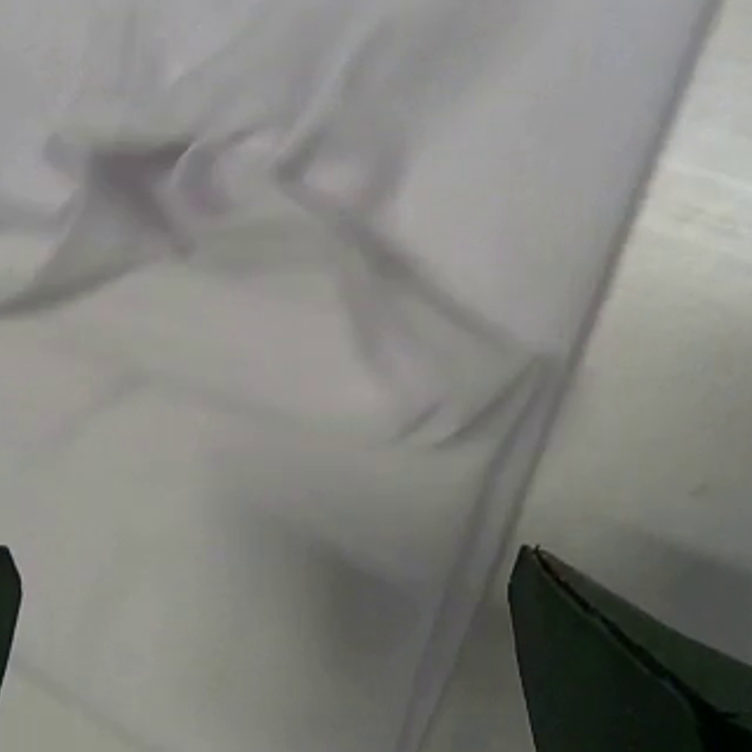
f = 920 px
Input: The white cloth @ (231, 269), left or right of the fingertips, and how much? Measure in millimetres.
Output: Left 14 millimetres
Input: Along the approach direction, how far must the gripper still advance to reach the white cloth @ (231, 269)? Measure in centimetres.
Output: 11.9 centimetres
